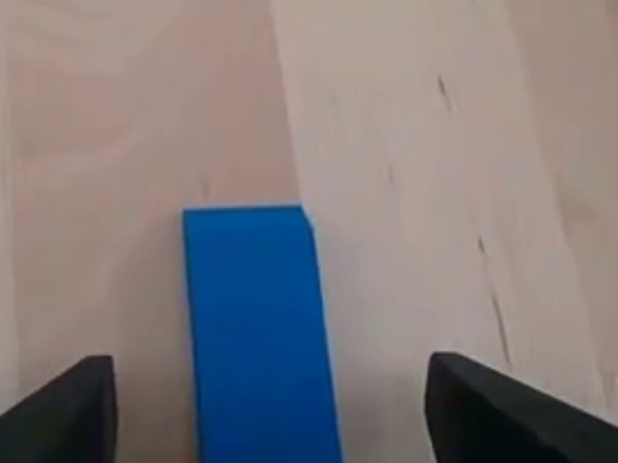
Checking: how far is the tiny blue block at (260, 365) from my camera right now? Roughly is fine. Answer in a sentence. The camera is separated from the tiny blue block at (260, 365) by 112 mm.
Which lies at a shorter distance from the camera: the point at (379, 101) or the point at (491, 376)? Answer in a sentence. For the point at (379, 101) versus the point at (491, 376), closer to the camera is the point at (491, 376).
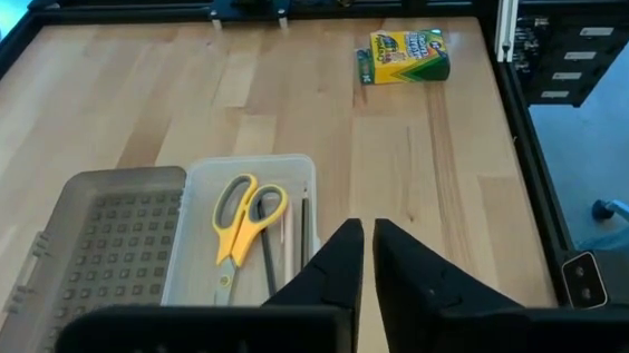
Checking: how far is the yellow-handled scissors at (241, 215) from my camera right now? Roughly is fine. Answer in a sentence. The camera is separated from the yellow-handled scissors at (241, 215) by 363 mm.
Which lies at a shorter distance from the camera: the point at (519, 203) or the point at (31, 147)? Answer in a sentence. For the point at (519, 203) versus the point at (31, 147), closer to the camera is the point at (519, 203).
